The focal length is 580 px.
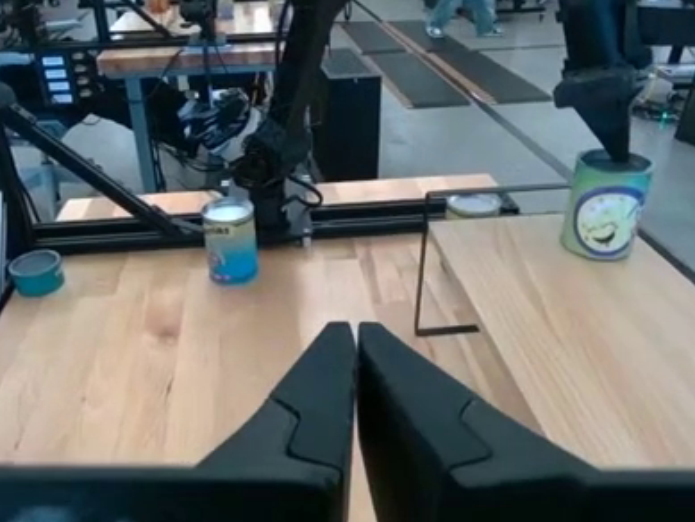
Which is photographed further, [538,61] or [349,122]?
[538,61]

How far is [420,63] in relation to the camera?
188.90 inches

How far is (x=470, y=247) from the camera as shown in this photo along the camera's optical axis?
0.564m

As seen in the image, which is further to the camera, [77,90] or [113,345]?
[77,90]

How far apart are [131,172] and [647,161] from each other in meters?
2.708

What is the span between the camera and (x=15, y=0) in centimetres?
173.0

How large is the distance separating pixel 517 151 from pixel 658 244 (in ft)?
3.356

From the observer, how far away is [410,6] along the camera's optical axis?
615.7 centimetres

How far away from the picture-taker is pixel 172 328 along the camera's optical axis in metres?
0.685

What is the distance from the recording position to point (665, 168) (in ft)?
10.725

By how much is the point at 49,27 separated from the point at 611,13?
80.44 inches

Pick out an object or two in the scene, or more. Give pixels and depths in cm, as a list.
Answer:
- aisle (501, 70): 457.2 cm

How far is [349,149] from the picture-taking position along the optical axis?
272.9 cm

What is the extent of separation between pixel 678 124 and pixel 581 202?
3737 millimetres

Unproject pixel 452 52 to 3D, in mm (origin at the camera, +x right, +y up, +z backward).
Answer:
(895, 1793, -5048)

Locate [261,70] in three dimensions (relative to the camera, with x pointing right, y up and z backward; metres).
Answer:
(-0.297, 0.653, -1.959)

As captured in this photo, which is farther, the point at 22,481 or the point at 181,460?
the point at 181,460

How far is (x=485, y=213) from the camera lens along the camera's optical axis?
73.6cm
